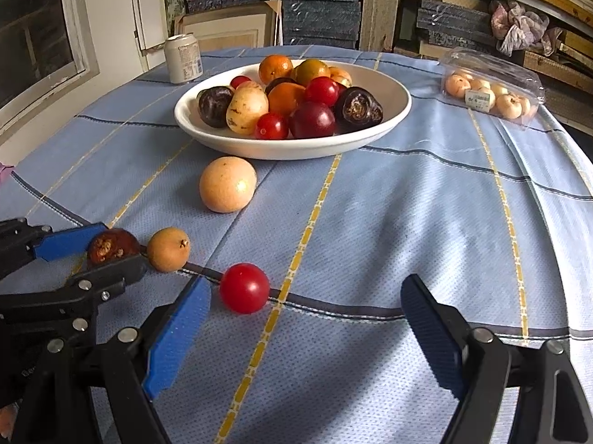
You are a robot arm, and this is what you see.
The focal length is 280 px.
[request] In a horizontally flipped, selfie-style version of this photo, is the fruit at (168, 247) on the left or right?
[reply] right
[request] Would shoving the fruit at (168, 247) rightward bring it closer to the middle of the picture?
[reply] yes
